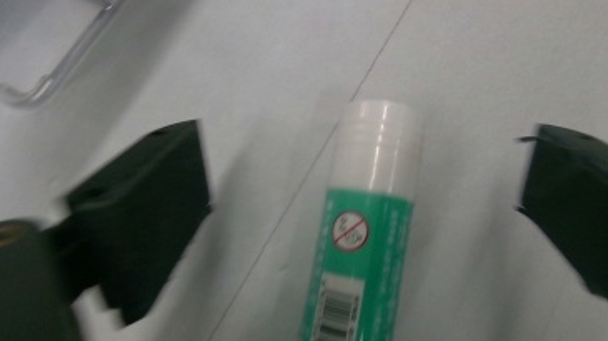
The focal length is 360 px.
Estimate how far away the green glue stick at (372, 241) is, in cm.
8.9
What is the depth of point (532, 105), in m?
0.125
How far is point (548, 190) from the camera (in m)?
0.082
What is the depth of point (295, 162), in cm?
11.4
